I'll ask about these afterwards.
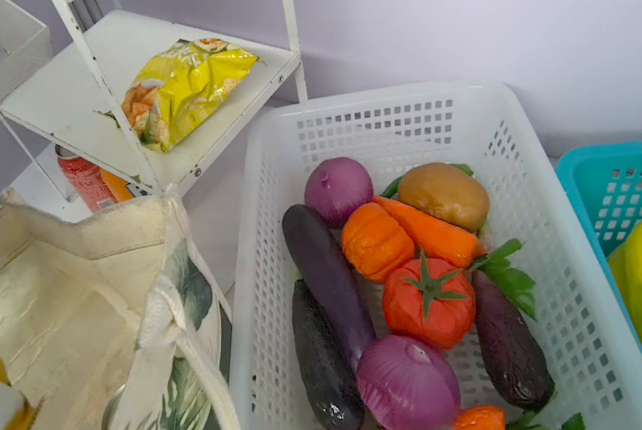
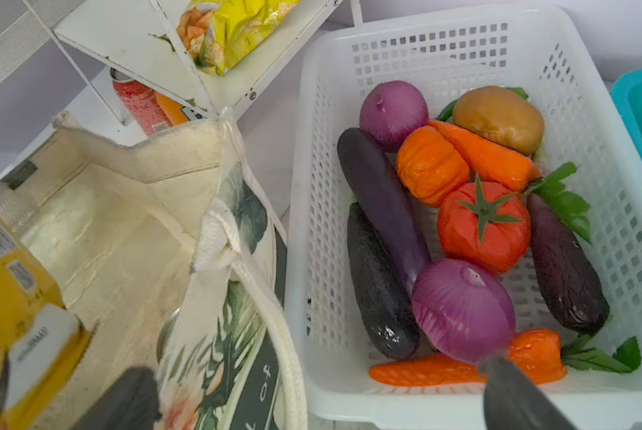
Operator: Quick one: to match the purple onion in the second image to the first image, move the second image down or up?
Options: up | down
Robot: down
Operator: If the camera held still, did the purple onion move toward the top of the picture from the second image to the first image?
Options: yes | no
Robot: no
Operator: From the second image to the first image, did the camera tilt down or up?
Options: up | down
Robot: up
